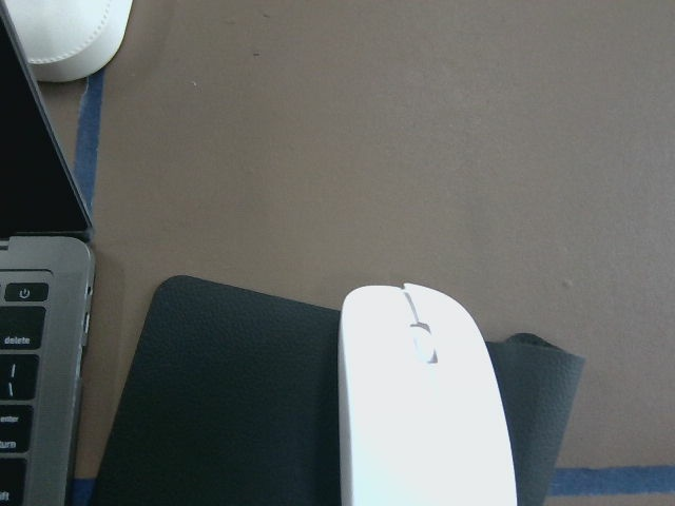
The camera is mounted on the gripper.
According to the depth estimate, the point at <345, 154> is 211 mm from the camera.
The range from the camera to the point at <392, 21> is 226 mm.
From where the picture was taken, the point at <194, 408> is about 187 mm away.
